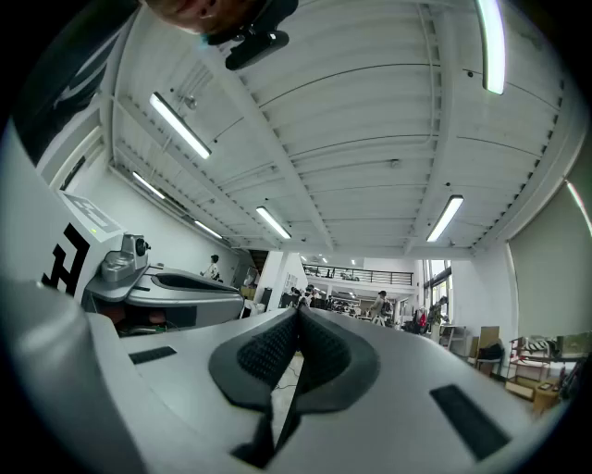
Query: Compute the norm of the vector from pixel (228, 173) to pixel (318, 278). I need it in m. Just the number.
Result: 5.11
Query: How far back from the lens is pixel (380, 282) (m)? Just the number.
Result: 5.07
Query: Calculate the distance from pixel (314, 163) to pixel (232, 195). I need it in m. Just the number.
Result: 2.15
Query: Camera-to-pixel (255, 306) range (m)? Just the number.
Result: 4.16
